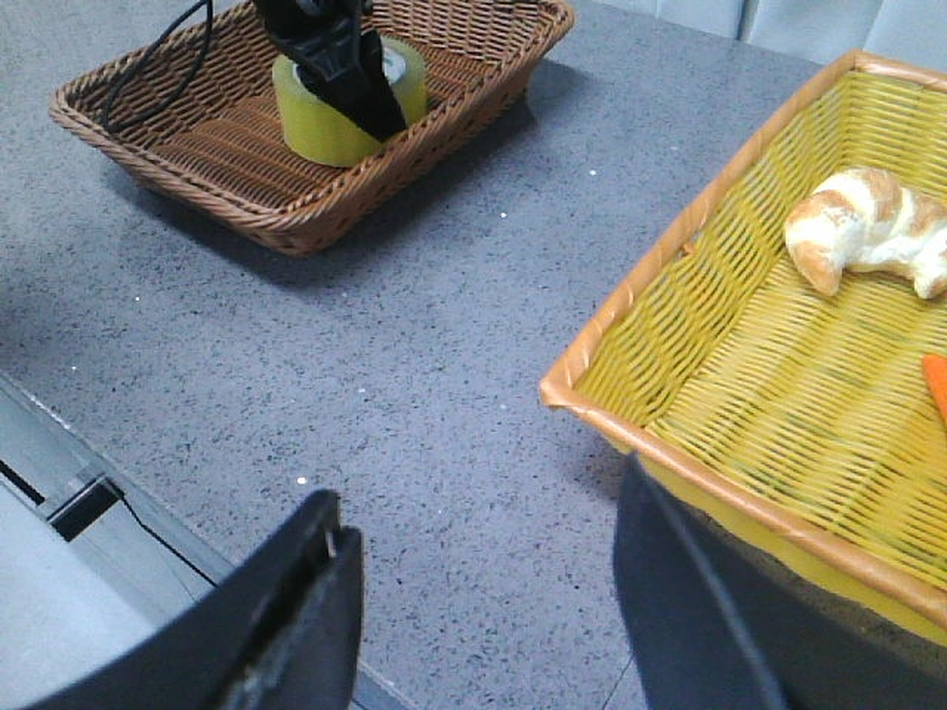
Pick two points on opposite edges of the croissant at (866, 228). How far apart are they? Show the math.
Physical size ≈ 6.1 cm
Endpoints: (865, 271), (868, 167)
Apparent size = sqrt((868 - 865)^2 + (271 - 167)^2) = 104 px
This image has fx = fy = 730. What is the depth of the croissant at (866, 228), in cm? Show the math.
Depth = focal length * physical size / apparent size = 730 * 6.1 / 104 = 42.8 cm
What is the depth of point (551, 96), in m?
0.620
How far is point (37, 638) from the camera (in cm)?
100.7
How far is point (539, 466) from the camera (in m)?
0.373
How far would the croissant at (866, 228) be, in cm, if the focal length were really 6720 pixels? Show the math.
Depth = focal length * physical size / apparent size = 6720 * 6.1 / 104 = 394.2 cm
